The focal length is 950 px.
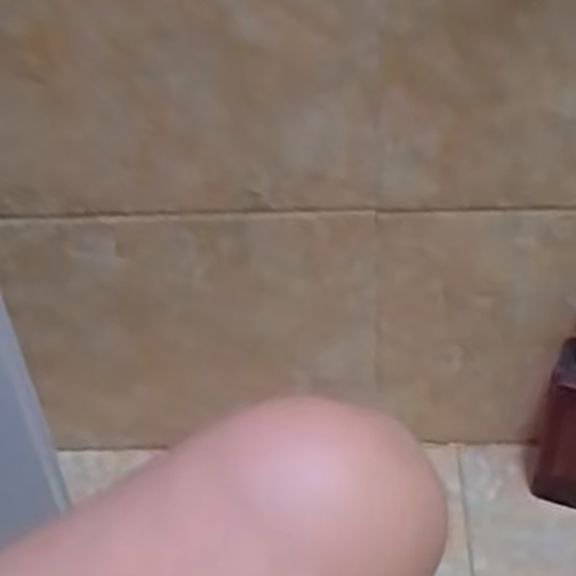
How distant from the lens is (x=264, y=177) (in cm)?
57.8

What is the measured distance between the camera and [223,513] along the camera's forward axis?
323 millimetres

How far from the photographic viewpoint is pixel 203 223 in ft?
1.991

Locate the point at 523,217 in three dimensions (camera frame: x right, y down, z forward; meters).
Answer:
(0.153, -0.046, 0.611)

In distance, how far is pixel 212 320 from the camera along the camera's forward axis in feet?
2.183

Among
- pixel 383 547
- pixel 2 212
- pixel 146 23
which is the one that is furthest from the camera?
pixel 2 212

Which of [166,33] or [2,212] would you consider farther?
[2,212]

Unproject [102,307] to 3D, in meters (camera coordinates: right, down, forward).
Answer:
(-0.123, 0.014, 0.649)

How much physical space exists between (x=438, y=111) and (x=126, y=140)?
177mm

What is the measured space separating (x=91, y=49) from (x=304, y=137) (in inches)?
4.97

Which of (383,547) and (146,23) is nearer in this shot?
(383,547)

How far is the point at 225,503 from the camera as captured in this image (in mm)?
325

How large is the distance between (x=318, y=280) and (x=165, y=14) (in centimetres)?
22.8

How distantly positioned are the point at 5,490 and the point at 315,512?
9.66 inches

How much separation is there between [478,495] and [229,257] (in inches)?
11.13

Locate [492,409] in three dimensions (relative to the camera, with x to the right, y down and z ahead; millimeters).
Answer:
(163, 97, 745)

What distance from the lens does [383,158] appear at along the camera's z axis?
1.864 ft

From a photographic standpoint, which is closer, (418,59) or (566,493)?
(418,59)

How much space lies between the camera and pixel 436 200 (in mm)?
599

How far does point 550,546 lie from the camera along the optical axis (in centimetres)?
71.9

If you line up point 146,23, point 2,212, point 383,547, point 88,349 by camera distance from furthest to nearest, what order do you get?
1. point 88,349
2. point 2,212
3. point 146,23
4. point 383,547

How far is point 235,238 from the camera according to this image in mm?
618

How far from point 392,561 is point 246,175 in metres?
0.301
